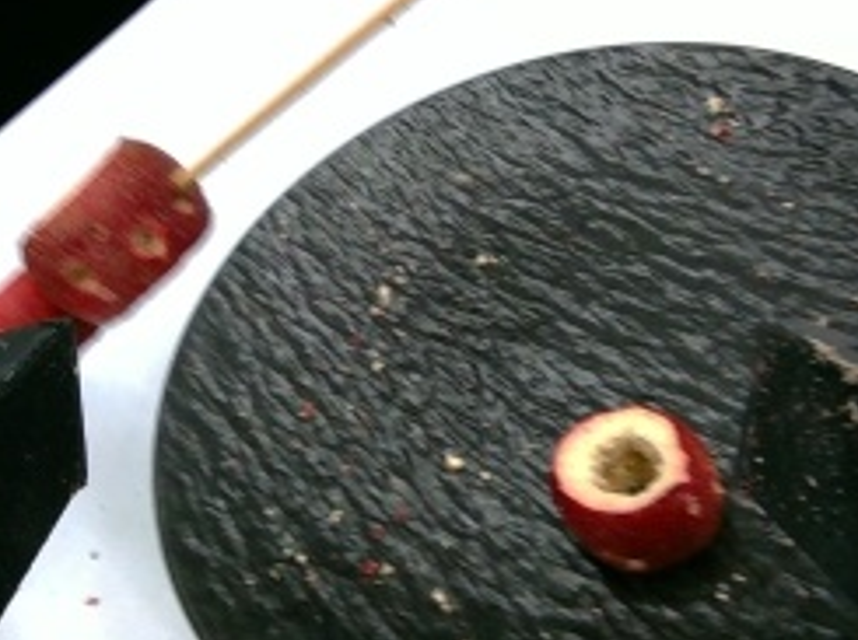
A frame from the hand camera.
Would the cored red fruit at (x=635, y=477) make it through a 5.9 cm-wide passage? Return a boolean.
true
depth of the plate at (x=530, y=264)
The plate at (x=530, y=264) sits about 21 cm away.
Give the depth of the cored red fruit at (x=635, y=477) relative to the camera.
14 cm or so.
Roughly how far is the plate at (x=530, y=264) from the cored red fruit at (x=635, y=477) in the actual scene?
The distance is about 8 cm.
